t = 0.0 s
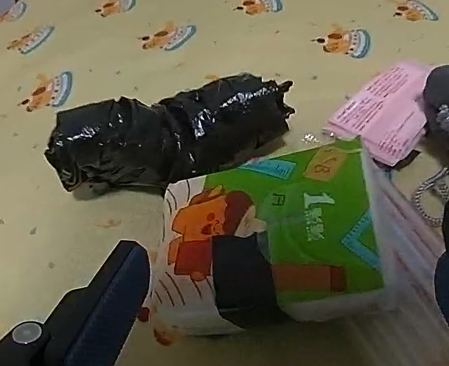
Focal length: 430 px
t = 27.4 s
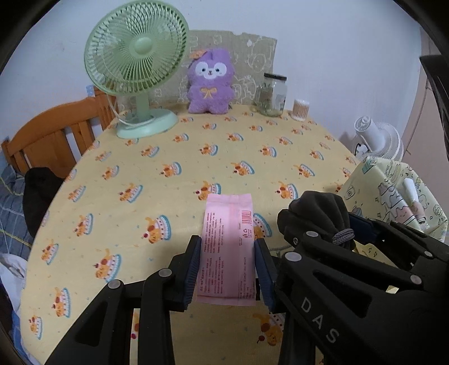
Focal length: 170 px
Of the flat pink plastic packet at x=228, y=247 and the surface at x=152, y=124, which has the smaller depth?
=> the flat pink plastic packet at x=228, y=247
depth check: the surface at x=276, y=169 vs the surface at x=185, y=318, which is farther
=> the surface at x=276, y=169
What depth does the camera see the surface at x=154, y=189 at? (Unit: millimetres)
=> 237 mm
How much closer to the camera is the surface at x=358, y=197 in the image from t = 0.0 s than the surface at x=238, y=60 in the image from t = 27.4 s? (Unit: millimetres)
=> 329 mm
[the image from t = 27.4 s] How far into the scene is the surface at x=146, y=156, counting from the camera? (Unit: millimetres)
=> 297 mm
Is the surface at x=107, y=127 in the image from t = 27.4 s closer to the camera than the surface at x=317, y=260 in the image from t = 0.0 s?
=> no
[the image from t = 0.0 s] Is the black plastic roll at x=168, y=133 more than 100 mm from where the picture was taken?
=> yes
